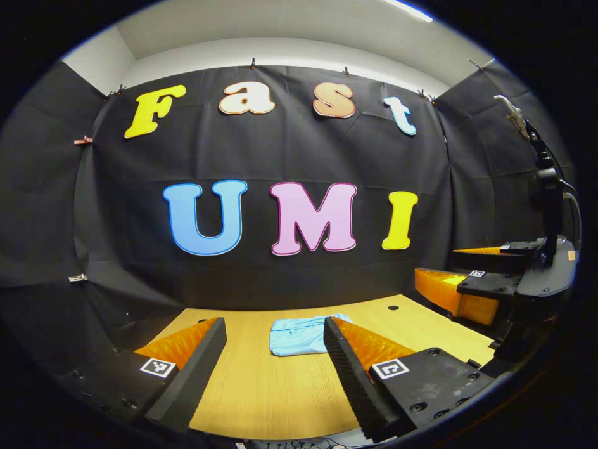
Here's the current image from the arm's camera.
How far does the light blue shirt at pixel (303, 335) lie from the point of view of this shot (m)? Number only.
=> 0.649
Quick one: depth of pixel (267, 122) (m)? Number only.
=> 0.739
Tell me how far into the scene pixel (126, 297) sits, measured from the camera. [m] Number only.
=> 0.604
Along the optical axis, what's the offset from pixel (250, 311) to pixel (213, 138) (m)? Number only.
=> -0.142
